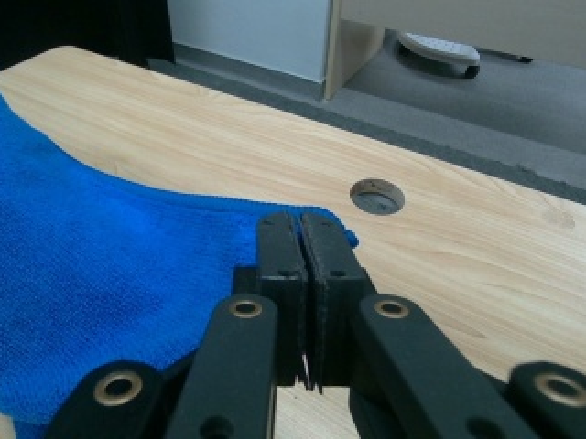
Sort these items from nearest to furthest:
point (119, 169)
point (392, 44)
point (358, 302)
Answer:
point (358, 302), point (119, 169), point (392, 44)

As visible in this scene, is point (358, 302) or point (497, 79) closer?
point (358, 302)

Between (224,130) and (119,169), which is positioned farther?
(224,130)

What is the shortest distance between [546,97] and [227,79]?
4.280ft

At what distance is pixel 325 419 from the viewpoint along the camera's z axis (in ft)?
0.782

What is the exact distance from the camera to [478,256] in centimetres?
33.1

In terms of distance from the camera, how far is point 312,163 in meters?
0.406

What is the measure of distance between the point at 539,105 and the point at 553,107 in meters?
0.052

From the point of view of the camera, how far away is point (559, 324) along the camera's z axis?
29.2 centimetres

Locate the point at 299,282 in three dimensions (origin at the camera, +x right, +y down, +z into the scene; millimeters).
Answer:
(1, 12, 78)

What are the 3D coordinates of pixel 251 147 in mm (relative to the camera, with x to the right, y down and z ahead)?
(-45, -77, 422)

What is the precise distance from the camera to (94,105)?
474 mm

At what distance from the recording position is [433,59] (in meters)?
1.757

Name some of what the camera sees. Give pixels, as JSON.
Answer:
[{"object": "cloth", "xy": [92, 275]}]

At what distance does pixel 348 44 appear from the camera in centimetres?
159.0

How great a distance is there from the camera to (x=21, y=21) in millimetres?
1236

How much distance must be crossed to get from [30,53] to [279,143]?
1.352m

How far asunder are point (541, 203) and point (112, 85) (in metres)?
0.508
